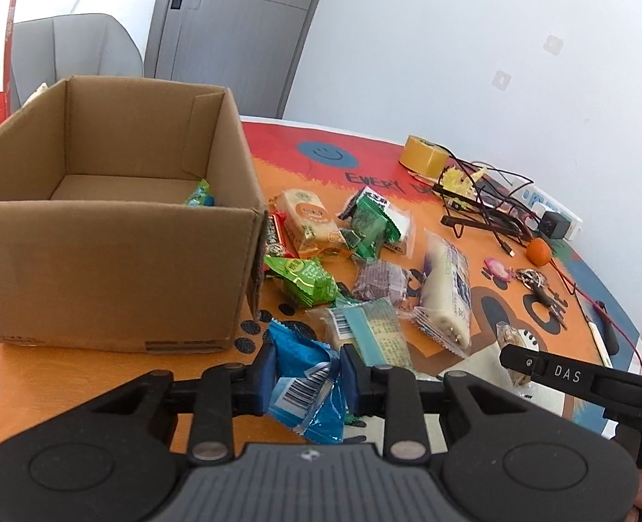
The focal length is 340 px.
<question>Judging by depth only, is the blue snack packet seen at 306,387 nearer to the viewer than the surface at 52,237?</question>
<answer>no</answer>
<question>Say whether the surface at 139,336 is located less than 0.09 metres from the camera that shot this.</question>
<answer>no</answer>
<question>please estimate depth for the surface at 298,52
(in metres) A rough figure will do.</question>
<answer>~1.71 metres</answer>
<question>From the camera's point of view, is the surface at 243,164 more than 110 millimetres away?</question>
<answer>yes</answer>
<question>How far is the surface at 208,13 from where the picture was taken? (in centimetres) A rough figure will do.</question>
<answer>~134 centimetres</answer>
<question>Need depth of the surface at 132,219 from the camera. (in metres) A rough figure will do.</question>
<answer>~0.10 metres</answer>
